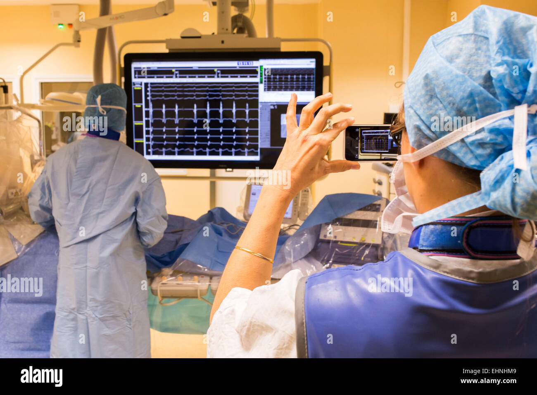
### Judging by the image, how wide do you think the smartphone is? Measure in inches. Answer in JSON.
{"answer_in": 2.5}

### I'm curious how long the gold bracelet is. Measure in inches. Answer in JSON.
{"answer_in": 2.3}

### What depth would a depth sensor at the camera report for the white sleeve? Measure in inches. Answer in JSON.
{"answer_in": 24.5}

